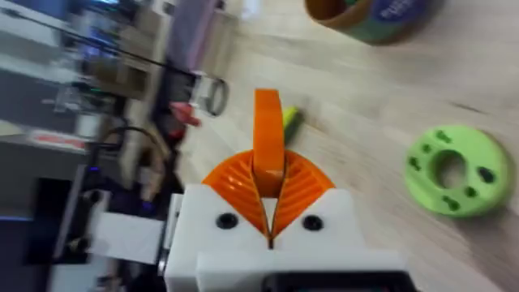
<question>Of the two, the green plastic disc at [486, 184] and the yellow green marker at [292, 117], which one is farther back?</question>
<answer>yellow green marker</answer>
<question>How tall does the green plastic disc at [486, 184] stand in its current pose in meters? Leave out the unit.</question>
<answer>0.024</answer>
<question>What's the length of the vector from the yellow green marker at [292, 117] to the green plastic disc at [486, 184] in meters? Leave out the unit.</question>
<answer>0.298</answer>
